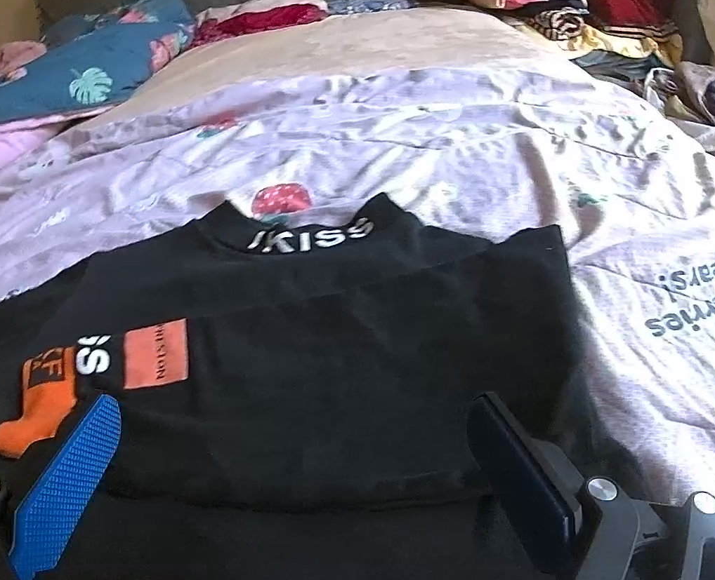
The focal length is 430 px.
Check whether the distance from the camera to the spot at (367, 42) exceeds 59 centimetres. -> yes
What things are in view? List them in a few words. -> black top, bed, printed sheet, piled fabrics, gripper jaws
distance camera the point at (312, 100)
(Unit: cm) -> 57.5
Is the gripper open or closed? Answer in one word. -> Open
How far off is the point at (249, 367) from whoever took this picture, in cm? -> 23.5
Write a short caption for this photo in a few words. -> Gripper over a partly folded black top
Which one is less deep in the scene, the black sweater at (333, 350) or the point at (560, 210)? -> black sweater at (333, 350)
